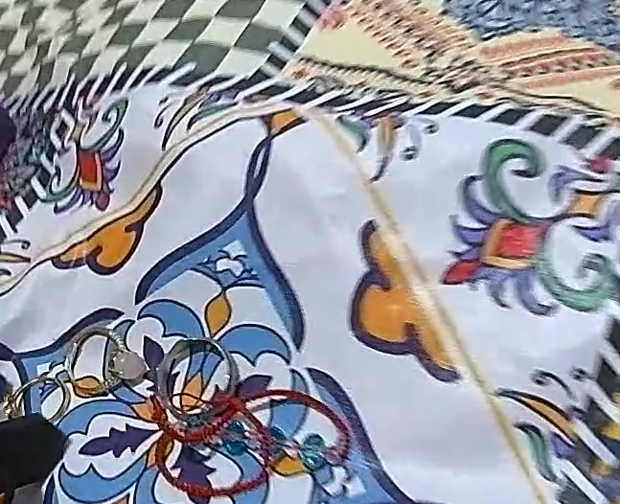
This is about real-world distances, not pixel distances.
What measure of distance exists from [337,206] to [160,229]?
0.052 m

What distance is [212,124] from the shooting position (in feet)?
0.559

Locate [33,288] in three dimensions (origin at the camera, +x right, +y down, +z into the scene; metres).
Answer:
(-0.086, 0.008, 0.172)

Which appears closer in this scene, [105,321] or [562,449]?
[562,449]

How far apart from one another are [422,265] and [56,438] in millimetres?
102

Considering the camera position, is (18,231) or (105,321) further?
(18,231)

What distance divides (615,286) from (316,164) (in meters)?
0.081

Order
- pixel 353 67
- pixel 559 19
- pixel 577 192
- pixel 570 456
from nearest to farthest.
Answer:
pixel 570 456 < pixel 577 192 < pixel 353 67 < pixel 559 19

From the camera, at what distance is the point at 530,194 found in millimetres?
145

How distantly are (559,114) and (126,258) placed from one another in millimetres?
129

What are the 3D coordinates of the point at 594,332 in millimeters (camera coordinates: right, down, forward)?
(68, 16, 130)

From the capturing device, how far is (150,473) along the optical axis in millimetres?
133

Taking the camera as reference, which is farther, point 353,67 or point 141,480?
point 353,67

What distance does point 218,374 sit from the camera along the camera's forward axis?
14.7 centimetres

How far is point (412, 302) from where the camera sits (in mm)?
143

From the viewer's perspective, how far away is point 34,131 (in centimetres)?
22.3

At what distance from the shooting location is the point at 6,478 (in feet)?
0.394

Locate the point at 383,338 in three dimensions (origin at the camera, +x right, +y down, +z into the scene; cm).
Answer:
(1.8, 2.1, 14.2)

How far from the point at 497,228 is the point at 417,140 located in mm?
31

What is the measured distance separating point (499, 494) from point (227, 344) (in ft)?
0.254

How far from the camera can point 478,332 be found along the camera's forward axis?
138mm

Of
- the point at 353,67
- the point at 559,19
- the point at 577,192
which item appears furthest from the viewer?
the point at 559,19

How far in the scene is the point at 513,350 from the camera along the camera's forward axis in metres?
0.134
